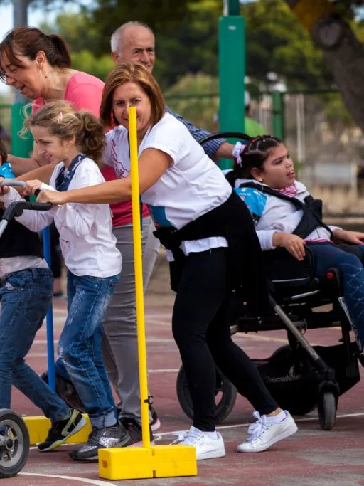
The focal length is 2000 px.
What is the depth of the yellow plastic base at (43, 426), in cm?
1013.8
